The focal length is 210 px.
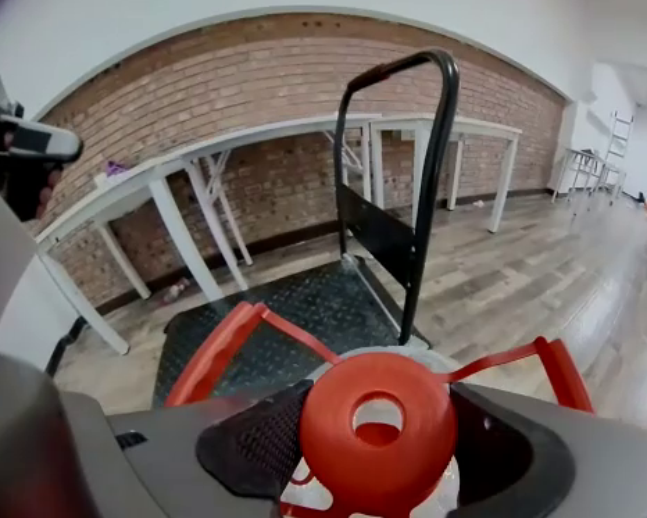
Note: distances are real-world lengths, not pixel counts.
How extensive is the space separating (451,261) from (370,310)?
2.332ft

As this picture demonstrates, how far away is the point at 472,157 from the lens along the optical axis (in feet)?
4.955

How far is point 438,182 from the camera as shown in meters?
0.275

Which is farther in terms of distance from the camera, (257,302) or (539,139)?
(539,139)

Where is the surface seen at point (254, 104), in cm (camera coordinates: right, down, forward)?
(-42.3, -86.3, 109.3)

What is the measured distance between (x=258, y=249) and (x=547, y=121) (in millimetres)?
3384

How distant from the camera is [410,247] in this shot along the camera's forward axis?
13.86 inches

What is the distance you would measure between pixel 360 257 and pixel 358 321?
0.360 meters

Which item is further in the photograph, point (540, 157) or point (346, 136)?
point (540, 157)

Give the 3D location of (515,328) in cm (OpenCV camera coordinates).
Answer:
(78.5, 27.9, 60.3)

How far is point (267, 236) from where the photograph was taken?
4.909ft

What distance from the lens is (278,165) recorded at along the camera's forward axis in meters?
1.290

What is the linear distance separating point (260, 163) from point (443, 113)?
121.8cm

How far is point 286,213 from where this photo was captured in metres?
1.451

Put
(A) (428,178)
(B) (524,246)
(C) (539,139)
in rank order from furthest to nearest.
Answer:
1. (C) (539,139)
2. (B) (524,246)
3. (A) (428,178)

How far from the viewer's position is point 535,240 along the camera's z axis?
3.510 feet

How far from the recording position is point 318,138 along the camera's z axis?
125.7 centimetres

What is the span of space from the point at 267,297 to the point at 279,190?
79.1cm

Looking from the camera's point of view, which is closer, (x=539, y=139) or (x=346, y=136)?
(x=346, y=136)

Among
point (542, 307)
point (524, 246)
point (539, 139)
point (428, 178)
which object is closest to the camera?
point (428, 178)

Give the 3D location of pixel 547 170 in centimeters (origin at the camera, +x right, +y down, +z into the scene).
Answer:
(288.0, -136.1, 173.2)

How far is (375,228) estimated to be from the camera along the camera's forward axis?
1.568 ft

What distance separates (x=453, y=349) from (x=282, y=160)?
1.354 m
